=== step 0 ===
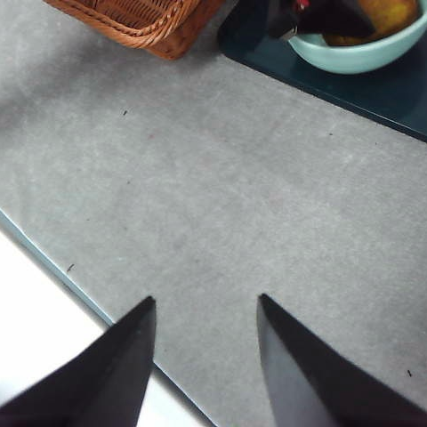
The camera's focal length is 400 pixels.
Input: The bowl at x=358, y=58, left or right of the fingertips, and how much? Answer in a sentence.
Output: Measured sideways from the fingers, the position of the bowl at x=358, y=58 is 107 mm right.
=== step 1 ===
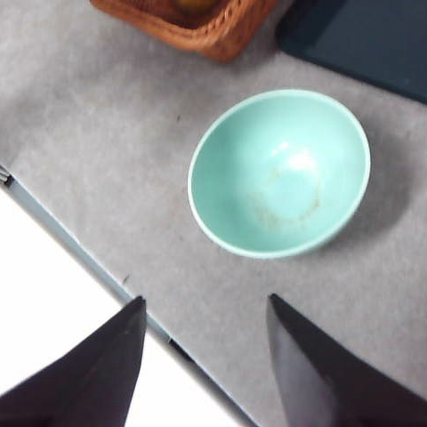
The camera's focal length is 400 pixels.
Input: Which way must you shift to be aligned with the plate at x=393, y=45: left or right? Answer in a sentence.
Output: Aligning the TCP with the plate at x=393, y=45 requires a shift to the right.
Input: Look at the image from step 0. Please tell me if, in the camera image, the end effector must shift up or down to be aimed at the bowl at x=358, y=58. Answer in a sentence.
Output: To aim directly at the bowl at x=358, y=58, the end effector must shift, in its own camera frame, up.
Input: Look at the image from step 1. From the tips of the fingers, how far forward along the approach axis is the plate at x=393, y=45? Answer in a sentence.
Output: Looking down the gripper's axis, the fingertips are behind the plate at x=393, y=45 by 234 mm.
